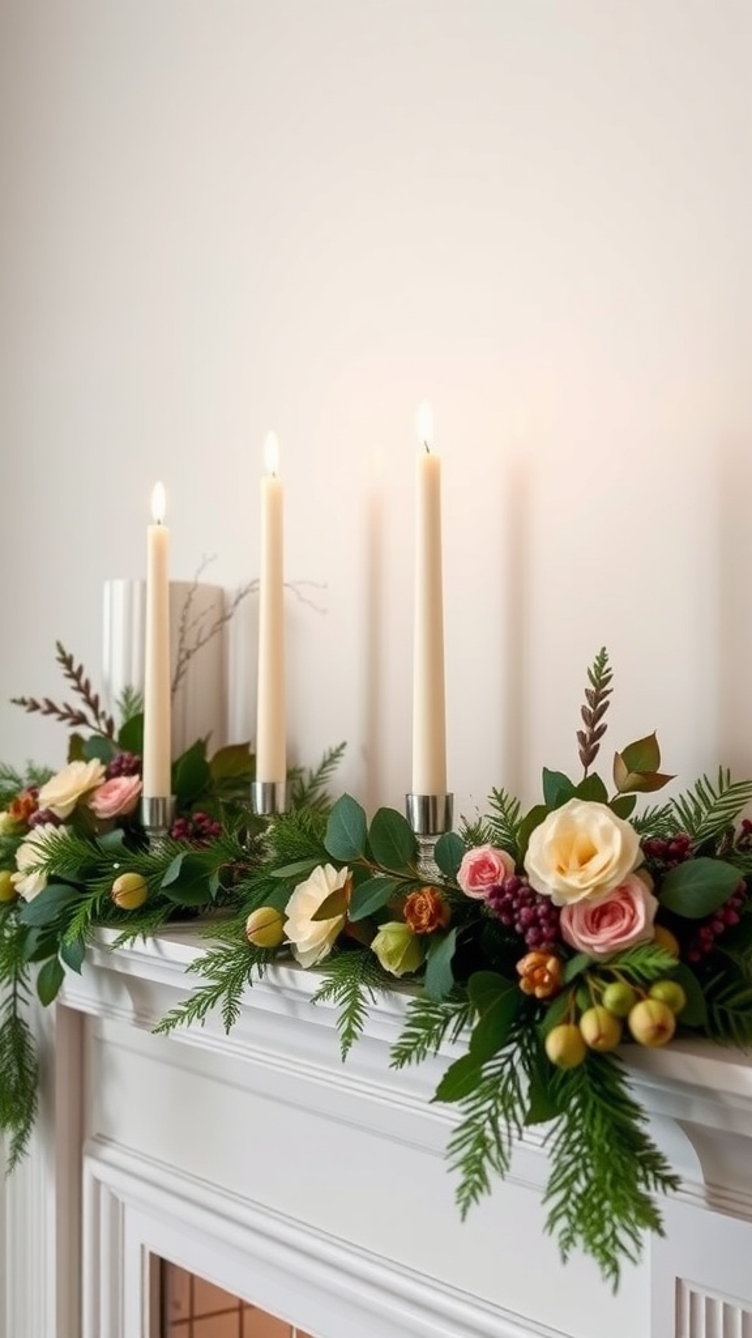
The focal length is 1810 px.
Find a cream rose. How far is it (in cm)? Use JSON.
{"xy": [581, 852], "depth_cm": 117.5}
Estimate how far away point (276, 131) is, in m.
1.804
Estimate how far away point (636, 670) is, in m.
1.407
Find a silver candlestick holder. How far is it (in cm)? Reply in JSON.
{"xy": [428, 829], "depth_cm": 136.6}
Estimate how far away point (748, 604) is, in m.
1.335
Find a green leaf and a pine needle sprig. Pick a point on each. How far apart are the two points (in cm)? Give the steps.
Green leaf: at (697, 887), depth ≈ 117.1 cm
Pine needle sprig: at (602, 1167), depth ≈ 109.2 cm
Gap in the image plane ≈ 17.4 cm
Depth gap = 117.1 - 109.2 = 7.9 cm
Straight-line distance = √(gap in the image plane² + depth gap²) = √(17.4² + 7.9²) = 19.1 cm
